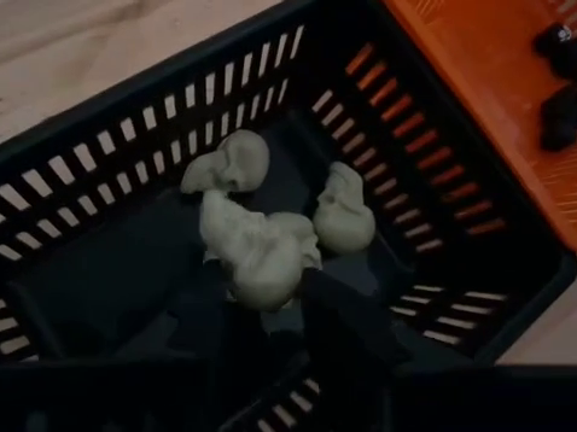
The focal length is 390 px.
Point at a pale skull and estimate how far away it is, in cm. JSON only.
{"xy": [229, 169], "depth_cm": 13.7}
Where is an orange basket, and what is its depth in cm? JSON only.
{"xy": [473, 35], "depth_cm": 19.5}
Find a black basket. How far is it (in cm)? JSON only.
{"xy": [22, 260], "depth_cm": 12.5}
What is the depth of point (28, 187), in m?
0.102
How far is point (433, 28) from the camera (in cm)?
19.0
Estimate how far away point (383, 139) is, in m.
0.141
